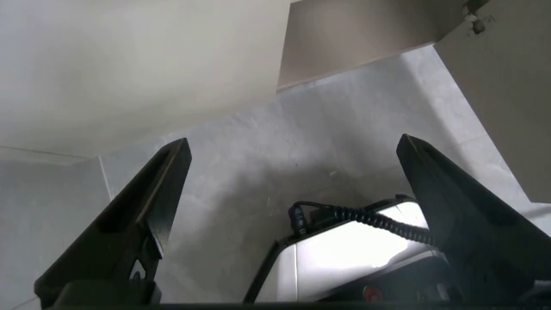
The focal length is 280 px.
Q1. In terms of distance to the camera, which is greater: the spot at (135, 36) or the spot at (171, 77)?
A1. spot at (171, 77)

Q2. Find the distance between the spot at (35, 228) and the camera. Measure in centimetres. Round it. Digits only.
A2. 43

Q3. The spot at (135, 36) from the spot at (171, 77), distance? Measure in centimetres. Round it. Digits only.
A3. 10

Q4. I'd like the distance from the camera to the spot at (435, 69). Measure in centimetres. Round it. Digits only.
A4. 70

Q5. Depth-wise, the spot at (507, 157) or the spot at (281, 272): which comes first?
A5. spot at (281, 272)

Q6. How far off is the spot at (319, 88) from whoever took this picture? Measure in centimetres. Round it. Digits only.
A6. 69

